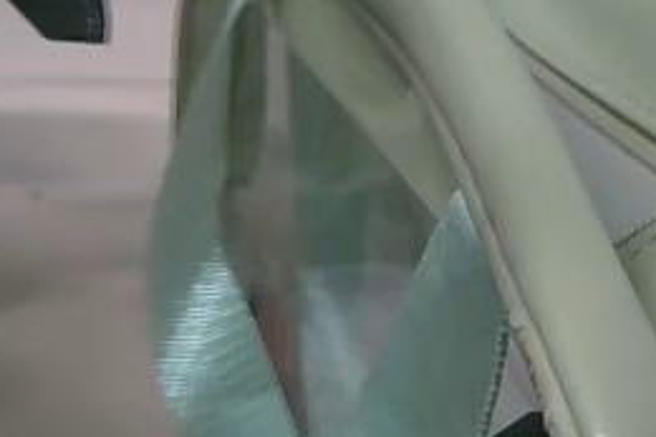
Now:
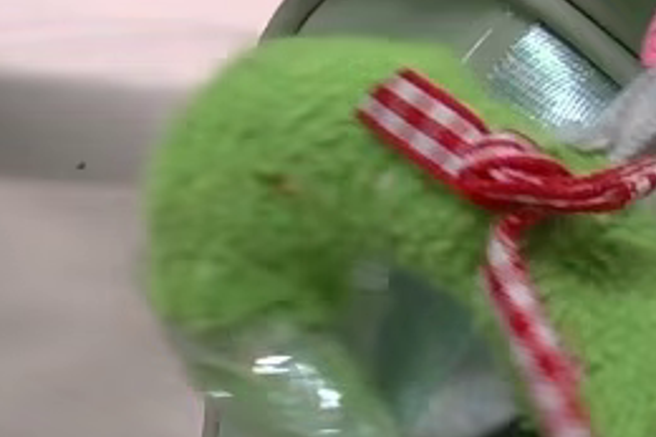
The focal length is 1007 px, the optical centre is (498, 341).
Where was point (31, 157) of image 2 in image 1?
out of view
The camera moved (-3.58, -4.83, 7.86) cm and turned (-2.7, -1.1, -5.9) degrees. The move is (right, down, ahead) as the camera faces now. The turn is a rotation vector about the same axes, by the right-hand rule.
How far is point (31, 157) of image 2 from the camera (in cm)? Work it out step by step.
In image 1: out of view, so can't triangulate
Depth by eye ≈ 30.7 cm
